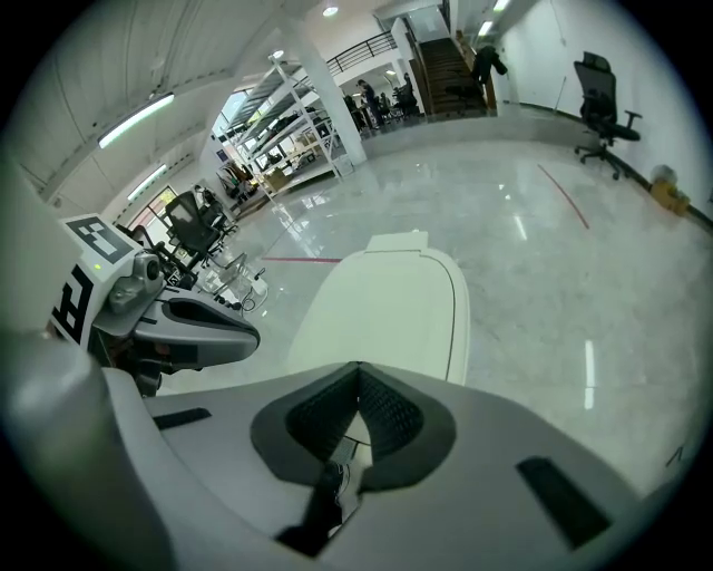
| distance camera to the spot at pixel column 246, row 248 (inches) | 80.0 |
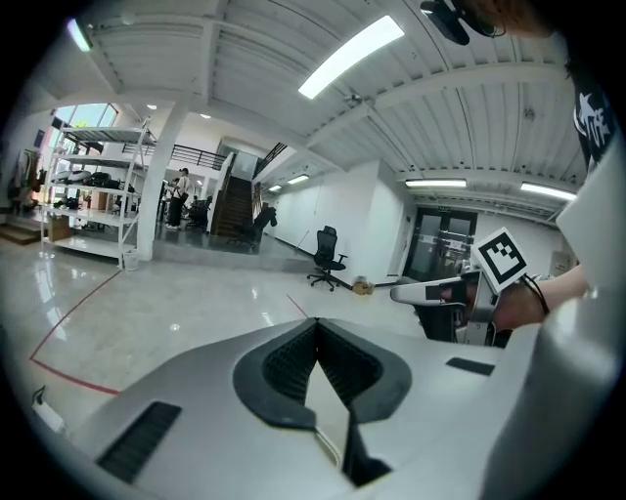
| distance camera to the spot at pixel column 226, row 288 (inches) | 68.8 |
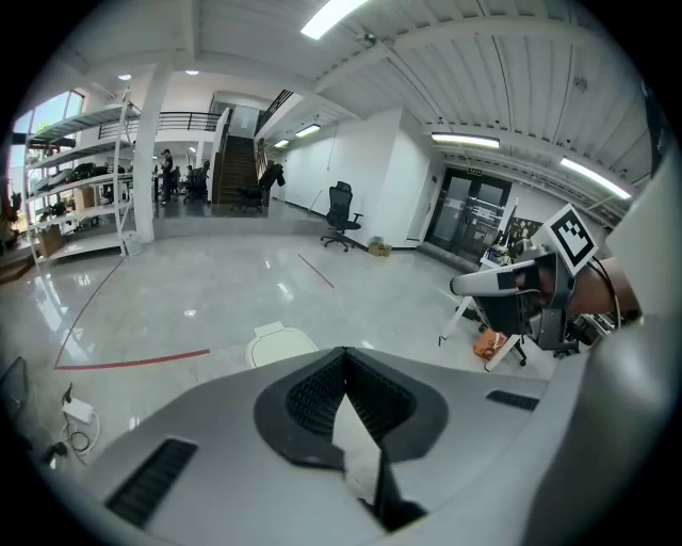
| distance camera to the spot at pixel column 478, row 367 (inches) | 38.2 |
